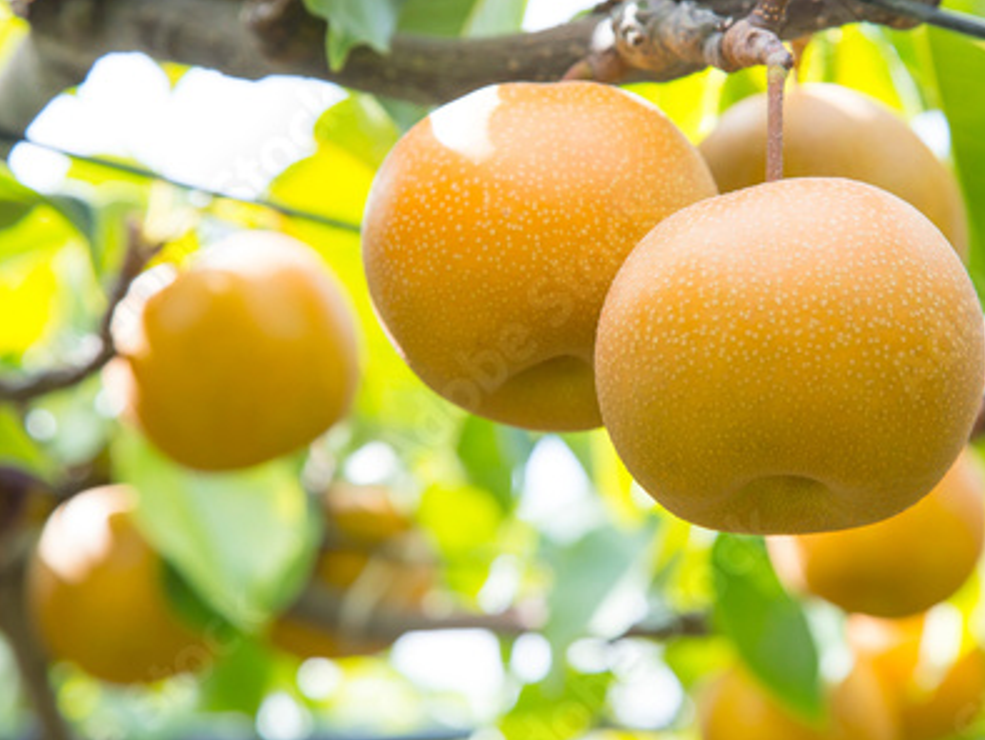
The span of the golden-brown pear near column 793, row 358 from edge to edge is 91 millimetres.
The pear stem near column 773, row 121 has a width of 4 millimetres.
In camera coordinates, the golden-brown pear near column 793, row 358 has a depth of 457 millimetres.
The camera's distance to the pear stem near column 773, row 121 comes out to 498 millimetres.
